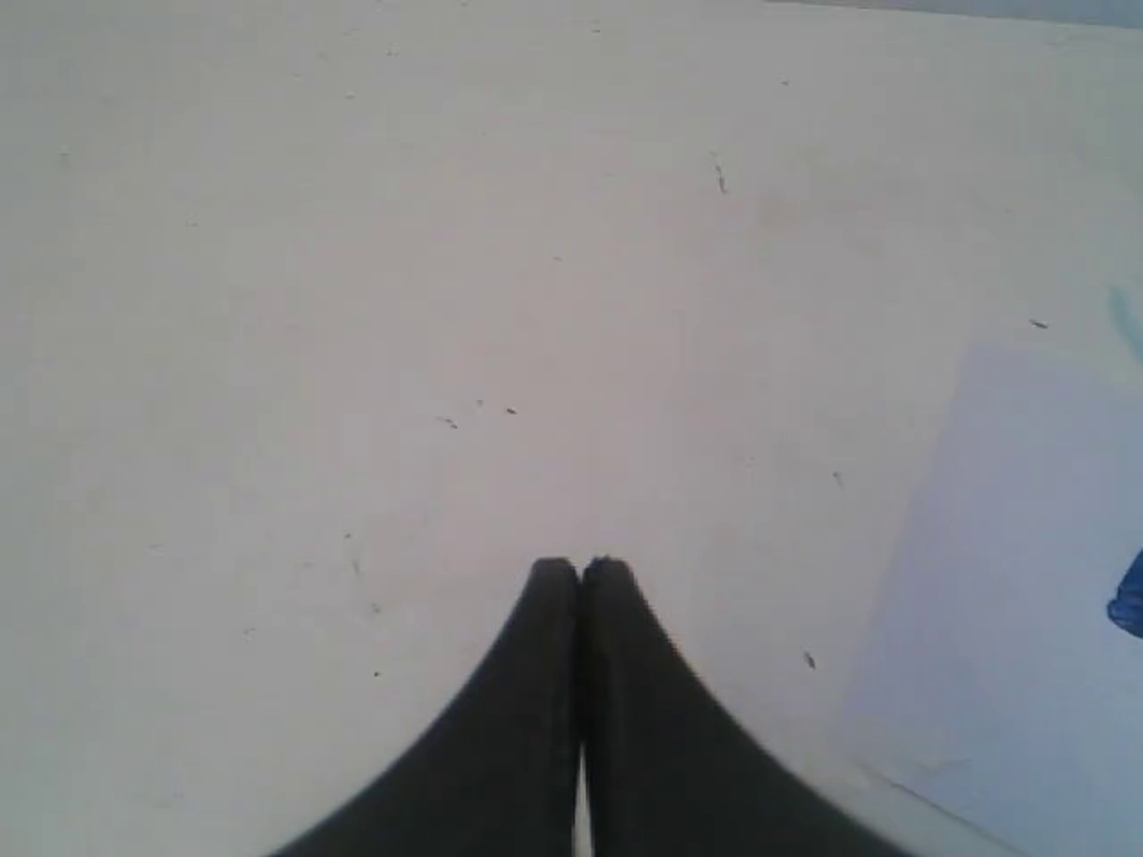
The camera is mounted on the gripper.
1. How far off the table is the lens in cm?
23.1 cm
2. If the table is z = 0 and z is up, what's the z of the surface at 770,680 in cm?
0.0 cm
